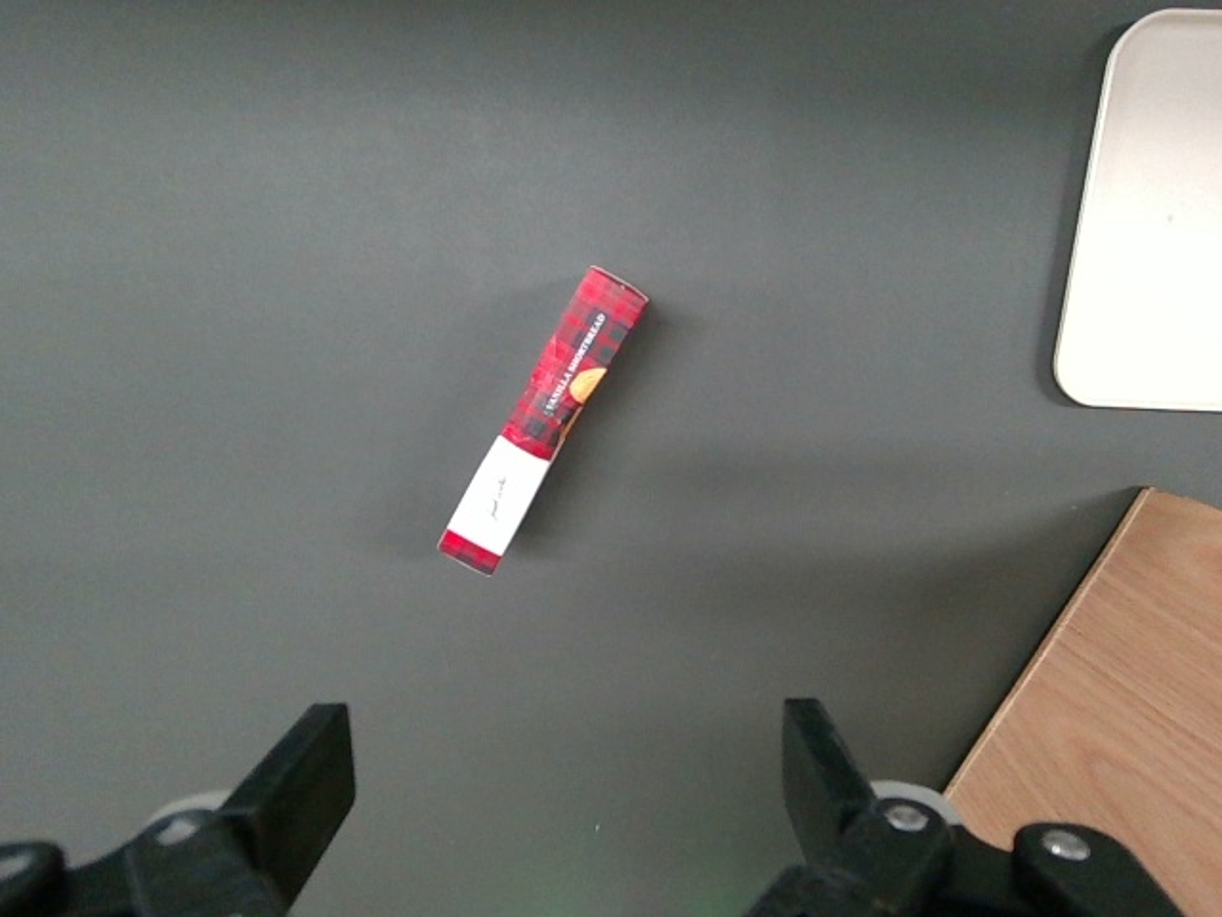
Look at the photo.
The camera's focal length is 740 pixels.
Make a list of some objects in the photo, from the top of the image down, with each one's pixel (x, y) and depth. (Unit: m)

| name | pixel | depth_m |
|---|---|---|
| red plaid cookie box | [604, 308] | 0.462 |
| white plastic tray | [1142, 321] | 0.550 |

